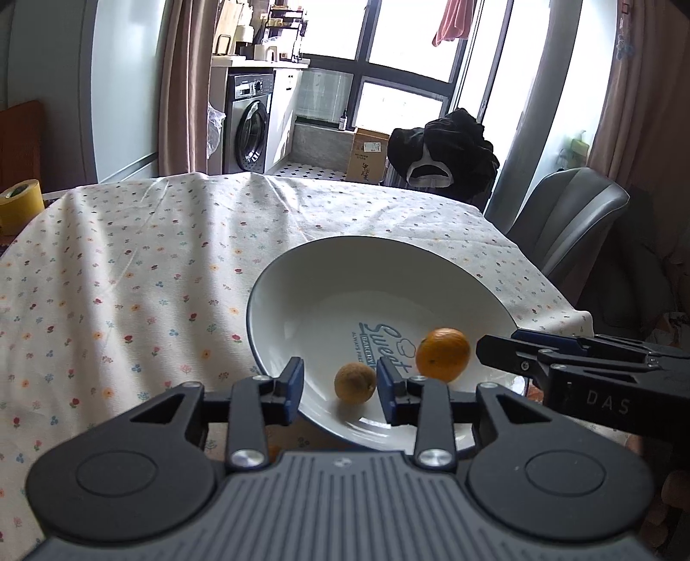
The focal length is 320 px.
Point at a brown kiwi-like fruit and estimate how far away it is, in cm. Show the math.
Location: (355, 380)
Endpoints: (355, 362), (355, 404)
Size in pixels = 404 − 362 = 42 px
Actual size ≈ 2.5 cm
Depth = focal length × actual size / size in pixels = 320 × 2.5 / 42 = 19.0 cm
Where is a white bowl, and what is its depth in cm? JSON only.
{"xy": [334, 302], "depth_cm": 26.1}
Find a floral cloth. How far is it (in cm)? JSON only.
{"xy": [125, 287], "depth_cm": 23.8}
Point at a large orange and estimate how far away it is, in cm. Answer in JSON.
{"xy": [442, 357], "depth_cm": 19.6}
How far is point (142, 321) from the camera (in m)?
0.213
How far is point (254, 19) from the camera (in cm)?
189.5
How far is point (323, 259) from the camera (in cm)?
27.0
